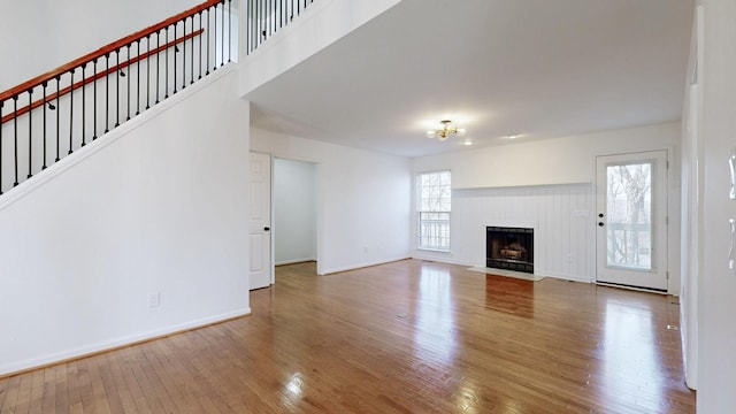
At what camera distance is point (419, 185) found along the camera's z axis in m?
7.54

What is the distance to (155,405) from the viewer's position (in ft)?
6.55

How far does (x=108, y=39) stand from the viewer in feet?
12.9

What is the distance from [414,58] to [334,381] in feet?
8.23

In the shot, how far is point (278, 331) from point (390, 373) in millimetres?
1305

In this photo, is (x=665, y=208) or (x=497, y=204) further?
(x=497, y=204)

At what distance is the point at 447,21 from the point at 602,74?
175 centimetres

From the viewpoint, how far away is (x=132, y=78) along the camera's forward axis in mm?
3793

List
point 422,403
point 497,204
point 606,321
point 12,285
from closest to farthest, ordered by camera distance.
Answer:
point 422,403
point 12,285
point 606,321
point 497,204

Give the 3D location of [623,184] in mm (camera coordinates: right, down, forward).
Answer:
(3871, -339, 4891)

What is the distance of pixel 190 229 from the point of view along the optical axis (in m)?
3.25

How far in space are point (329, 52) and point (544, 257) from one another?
5051 mm

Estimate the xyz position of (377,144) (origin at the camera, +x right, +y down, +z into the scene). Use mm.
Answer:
(183, -1172, 6043)

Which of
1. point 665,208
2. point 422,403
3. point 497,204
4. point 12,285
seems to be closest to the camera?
point 422,403

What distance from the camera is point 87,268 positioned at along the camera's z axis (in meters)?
2.69

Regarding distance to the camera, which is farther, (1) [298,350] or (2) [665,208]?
(2) [665,208]

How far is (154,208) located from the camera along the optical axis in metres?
3.04

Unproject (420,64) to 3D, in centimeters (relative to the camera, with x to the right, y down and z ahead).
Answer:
(44, -119, 271)

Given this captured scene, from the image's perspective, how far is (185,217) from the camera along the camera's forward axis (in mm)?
3221

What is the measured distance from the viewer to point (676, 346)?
2.78 meters

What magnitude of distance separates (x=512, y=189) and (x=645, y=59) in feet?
11.7

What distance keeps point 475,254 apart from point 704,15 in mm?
5420

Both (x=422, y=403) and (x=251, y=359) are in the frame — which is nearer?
(x=422, y=403)
